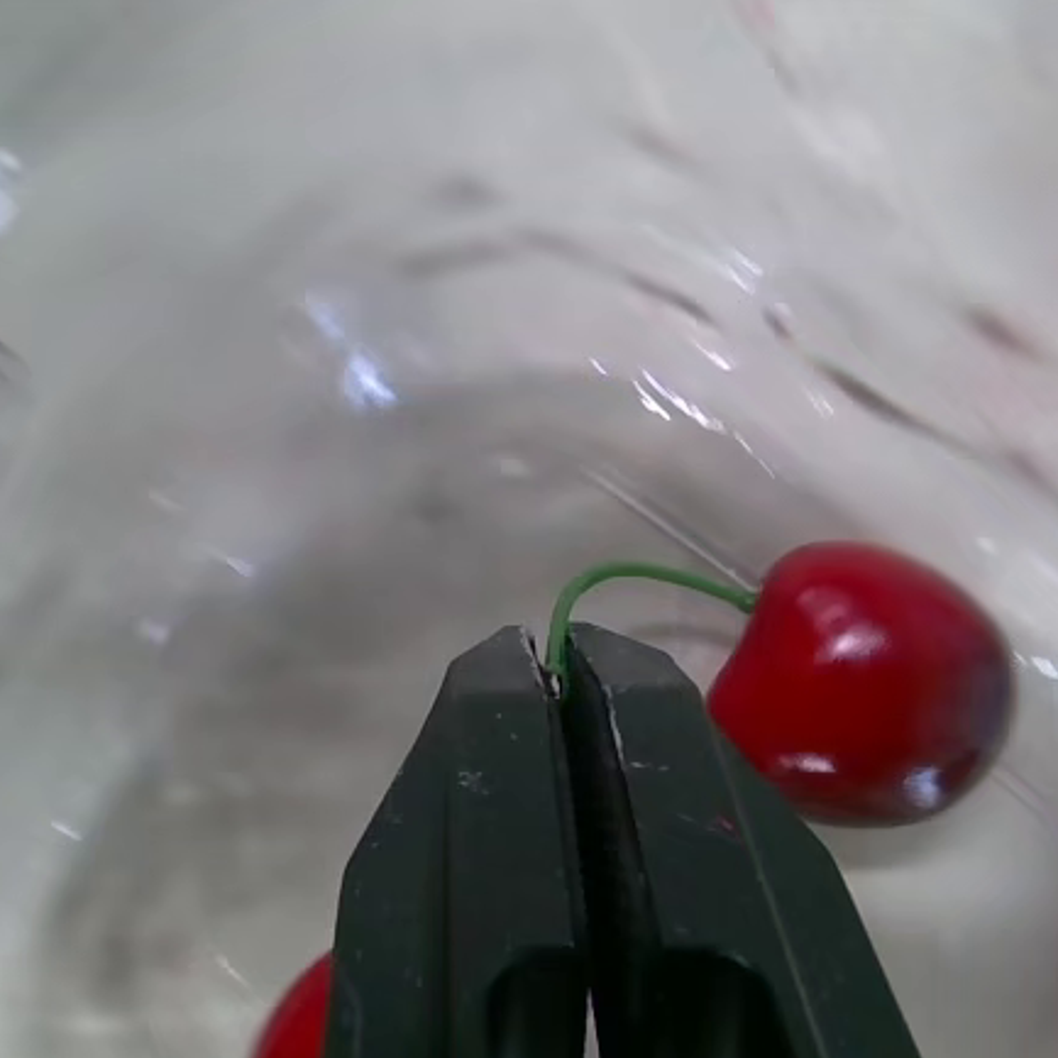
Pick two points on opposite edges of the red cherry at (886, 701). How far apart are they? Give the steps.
Actual size ≈ 3.1 cm
Edge pixels: (746, 629), (994, 756)
Size in pixels = √((994 − 746)² + (756 − 629)²) = 279 px
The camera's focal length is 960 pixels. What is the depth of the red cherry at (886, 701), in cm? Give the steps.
Distance from the camera = focal length × actual size ÷ size in pixels = 960 × 3.1 ÷ 279 = 10.7 cm
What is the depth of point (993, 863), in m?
0.120
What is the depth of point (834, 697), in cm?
10.3
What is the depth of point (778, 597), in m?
0.112
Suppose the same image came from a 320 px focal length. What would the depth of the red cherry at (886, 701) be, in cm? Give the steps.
Distance from the camera = focal length × actual size ÷ size in pixels = 320 × 3.1 ÷ 279 = 3.6 cm
